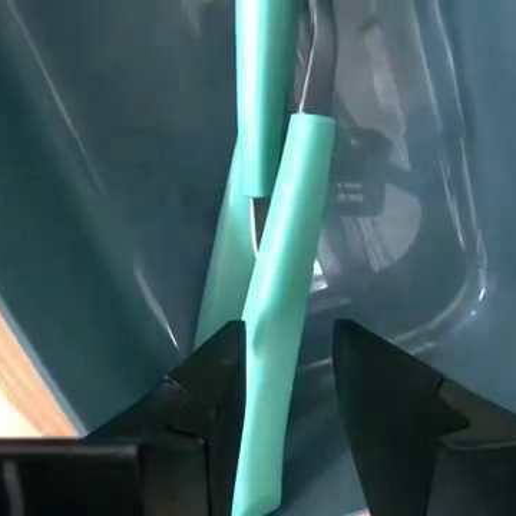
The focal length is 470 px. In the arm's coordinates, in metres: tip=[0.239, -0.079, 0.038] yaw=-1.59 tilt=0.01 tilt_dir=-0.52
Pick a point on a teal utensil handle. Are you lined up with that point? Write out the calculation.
Teal utensil handle: pixel (281, 278)
Spot straight below the gripper: (293, 338)
Gap right in the picture ≈ -0.003 m
Gap up in the picture ≈ 0.015 m
Picture right, in the arm's axes = (cos(yaw), sin(yaw)) = (cos(-1.59), sin(-1.59)) = (-0.019, -1.000)
Picture up, in the arm's axes = (-sin(yaw), cos(yaw)) = (1.000, -0.019)
Move = gap right × picture right + gap up × picture up = -0.003 × (-0.019, -1.000) + 0.015 × (1.000, -0.019) = (0.015, 0.003) m
New position = tip + move = (0.239, -0.079) + (0.015, 0.003) = (0.254, -0.076) m
Length of the move = √(0.015² + 0.003²) = 0.015 m
Lined up (within 0.02 m)? 0.015 < 0.02, so yes
